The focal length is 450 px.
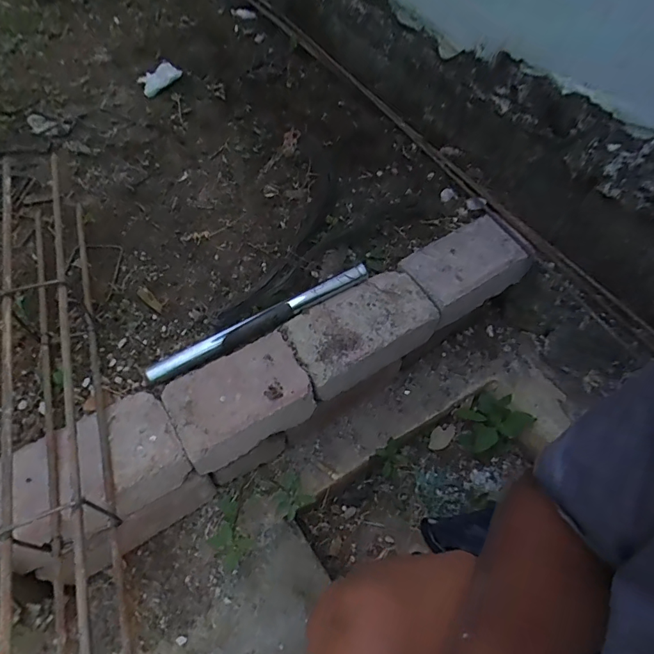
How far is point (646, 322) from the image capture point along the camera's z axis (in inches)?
24.85

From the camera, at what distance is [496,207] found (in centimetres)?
74.5

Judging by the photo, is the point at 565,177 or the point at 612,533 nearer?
the point at 612,533

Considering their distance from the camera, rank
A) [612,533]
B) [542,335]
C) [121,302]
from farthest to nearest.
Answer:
[542,335] > [121,302] > [612,533]

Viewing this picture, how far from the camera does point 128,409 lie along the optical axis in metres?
0.537

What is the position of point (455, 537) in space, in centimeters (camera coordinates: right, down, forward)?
(12.9, 21.1, 44.8)

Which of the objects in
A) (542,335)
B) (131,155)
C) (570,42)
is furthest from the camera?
(131,155)

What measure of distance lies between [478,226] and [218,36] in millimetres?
950

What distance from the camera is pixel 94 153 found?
0.833 m

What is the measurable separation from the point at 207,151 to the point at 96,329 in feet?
1.397

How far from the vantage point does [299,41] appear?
3.494 feet

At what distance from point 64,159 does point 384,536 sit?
2.793 feet

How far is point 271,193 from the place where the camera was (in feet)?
2.506

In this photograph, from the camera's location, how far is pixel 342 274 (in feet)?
2.082

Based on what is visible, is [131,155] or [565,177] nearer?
[565,177]

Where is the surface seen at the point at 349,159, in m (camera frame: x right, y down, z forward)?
(0.042, -0.308, 0.821)

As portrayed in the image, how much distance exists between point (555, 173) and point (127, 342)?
672mm

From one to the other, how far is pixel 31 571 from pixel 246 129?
0.791m

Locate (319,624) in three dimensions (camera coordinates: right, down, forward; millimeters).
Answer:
(-6, 222, 334)

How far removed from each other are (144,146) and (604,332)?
85.9cm

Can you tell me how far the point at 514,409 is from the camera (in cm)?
72.1

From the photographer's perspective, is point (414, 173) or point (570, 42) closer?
point (570, 42)

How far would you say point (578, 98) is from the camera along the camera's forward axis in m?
0.612
